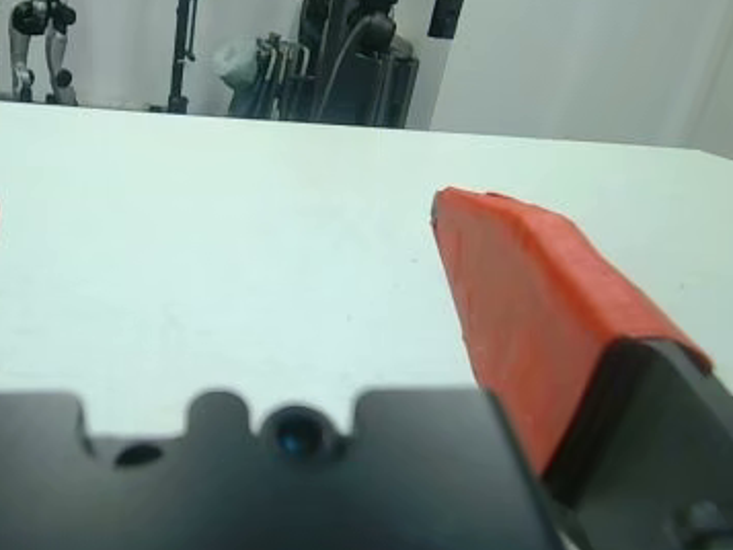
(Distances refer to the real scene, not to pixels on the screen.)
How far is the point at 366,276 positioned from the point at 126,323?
0.461 feet

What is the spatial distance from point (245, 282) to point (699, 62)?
134.45 inches

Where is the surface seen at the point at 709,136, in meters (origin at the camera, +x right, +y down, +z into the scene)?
(1.541, -0.644, 3.259)

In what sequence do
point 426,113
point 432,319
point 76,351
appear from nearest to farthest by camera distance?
point 76,351
point 432,319
point 426,113

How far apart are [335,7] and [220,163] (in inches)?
63.75

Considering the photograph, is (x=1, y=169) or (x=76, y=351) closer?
(x=76, y=351)

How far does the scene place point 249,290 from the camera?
0.982ft

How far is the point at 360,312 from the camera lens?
30.1cm

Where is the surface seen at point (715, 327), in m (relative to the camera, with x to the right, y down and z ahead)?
(0.176, 0.027, 0.371)

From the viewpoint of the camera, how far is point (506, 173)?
25.84 inches

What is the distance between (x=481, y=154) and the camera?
73.0 cm

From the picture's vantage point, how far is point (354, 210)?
17.93 inches

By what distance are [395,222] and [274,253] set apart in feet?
0.39

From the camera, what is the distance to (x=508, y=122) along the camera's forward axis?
304.1 cm

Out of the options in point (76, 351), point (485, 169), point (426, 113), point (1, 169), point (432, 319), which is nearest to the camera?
point (76, 351)

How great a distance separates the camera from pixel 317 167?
1.841 feet

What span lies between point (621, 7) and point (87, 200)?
3.09 m

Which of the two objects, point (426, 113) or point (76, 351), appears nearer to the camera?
point (76, 351)

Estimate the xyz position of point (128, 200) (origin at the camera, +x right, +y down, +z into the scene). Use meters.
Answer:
(-0.156, -0.050, 0.388)

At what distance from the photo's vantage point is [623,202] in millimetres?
618

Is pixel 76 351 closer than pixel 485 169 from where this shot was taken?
Yes

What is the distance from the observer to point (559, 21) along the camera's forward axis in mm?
2909

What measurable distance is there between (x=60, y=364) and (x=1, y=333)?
0.03 m
